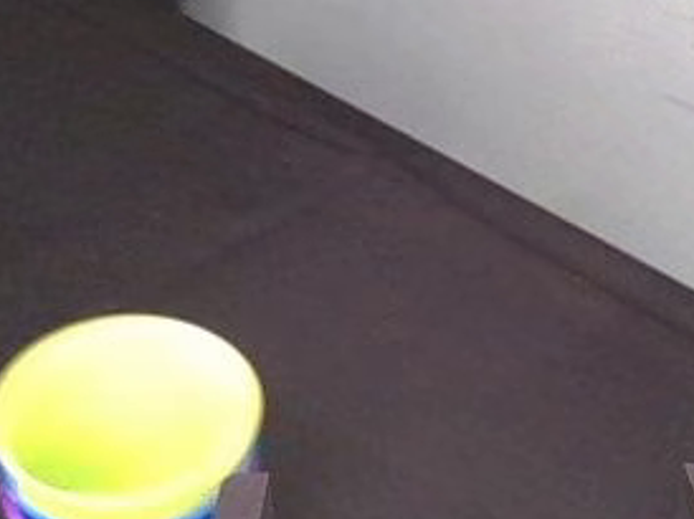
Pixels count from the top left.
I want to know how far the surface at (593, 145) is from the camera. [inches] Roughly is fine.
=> It's 31 in away.
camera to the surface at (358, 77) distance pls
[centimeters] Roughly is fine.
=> That's 98 cm.
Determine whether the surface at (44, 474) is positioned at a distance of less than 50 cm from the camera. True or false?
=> true
